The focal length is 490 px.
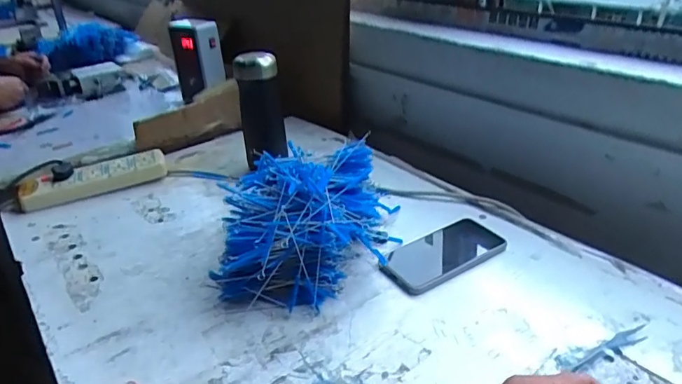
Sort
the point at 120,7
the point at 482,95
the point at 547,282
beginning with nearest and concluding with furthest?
the point at 547,282
the point at 482,95
the point at 120,7

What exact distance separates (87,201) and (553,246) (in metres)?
0.74

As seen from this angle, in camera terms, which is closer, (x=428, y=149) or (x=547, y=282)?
(x=547, y=282)

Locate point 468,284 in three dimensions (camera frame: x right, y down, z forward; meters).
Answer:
(0.156, 0.114, 0.606)

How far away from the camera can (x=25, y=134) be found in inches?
41.76

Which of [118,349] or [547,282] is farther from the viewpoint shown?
[547,282]

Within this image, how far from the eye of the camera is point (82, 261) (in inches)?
27.11

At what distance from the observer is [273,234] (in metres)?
0.58

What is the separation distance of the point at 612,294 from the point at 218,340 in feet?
1.50

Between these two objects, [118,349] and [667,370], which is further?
[118,349]

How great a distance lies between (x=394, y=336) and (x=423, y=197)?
31.5 centimetres

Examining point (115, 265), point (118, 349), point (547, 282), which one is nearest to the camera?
point (118, 349)

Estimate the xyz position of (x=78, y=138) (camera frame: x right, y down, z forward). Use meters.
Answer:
(-0.553, -0.113, 1.036)

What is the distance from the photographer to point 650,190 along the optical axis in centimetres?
67.8

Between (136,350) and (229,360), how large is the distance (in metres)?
0.11

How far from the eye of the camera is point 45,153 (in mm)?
967

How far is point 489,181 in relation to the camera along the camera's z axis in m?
0.94

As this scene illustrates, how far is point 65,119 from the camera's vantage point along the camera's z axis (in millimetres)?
1165

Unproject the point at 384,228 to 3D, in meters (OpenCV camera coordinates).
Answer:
(0.061, 0.052, 0.693)

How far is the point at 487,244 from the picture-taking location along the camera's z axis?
2.223 feet

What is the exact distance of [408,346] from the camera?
52.1cm

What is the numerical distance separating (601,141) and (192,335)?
0.61 metres

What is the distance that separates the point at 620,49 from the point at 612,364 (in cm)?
44.7
